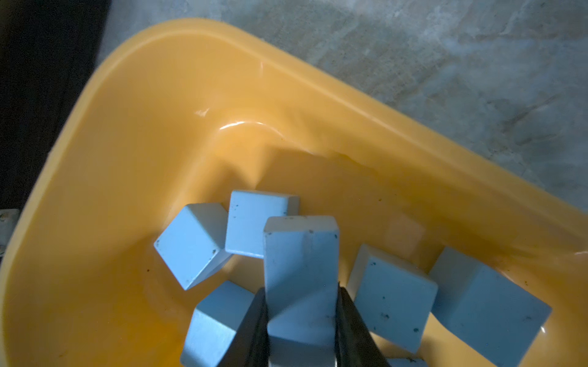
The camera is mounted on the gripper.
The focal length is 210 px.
| point column 256, row 353 distance to camera | 6.8 cm |
| point column 440, row 99 range from camera | 11.8 cm |
| point column 290, row 234 z distance from camera | 7.4 cm |
| point column 88, row 346 depth (from camera) | 10.0 cm |
| point column 256, row 353 / point column 440, row 99 distance | 14.5 cm |
| point column 290, row 234 / point column 393, row 84 distance | 10.5 cm |
| point column 184, row 311 to point column 88, row 346 dist | 4.4 cm |
| distance from camera to point column 393, row 84 | 12.3 cm |
